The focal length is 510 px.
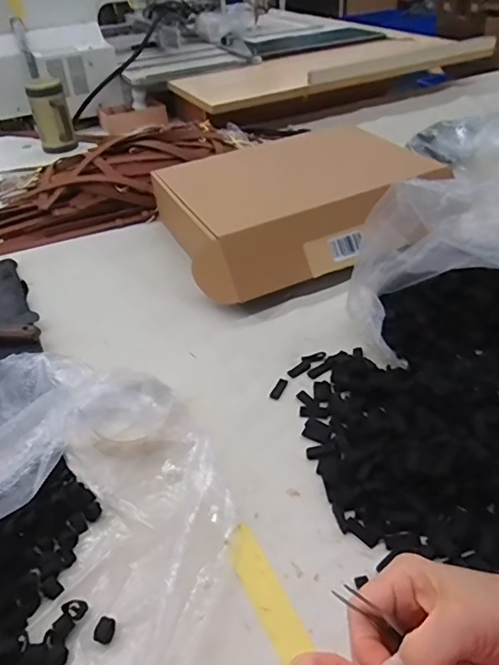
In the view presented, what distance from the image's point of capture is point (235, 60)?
4.855ft

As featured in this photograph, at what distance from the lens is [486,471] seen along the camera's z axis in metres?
0.399

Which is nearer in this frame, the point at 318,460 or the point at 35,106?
the point at 318,460

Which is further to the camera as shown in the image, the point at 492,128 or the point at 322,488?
the point at 492,128

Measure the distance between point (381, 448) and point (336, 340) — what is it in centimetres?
17.0

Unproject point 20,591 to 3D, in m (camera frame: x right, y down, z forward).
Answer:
(-0.168, 0.189, 0.371)

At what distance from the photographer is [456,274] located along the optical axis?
23.59 inches

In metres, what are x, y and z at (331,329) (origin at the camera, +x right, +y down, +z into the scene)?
(0.093, -0.003, 0.576)

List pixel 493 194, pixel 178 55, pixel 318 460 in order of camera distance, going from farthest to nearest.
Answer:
1. pixel 178 55
2. pixel 493 194
3. pixel 318 460

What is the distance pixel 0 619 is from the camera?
34.2cm

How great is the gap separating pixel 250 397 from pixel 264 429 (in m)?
0.047

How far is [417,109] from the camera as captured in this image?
4.734 feet

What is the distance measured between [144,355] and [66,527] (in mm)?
220

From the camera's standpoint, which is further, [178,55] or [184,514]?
[178,55]

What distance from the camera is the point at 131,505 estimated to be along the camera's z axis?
40.0 cm

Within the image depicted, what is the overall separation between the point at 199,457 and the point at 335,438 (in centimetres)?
12.2

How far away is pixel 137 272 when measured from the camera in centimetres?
73.5

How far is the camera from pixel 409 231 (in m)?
0.527

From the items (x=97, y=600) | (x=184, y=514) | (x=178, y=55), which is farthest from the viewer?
(x=178, y=55)

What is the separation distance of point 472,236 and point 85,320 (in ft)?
1.518

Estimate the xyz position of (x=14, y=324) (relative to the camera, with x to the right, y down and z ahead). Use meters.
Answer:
(-0.277, -0.009, 0.598)

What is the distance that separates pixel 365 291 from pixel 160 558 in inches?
13.21

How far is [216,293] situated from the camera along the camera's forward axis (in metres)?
0.635
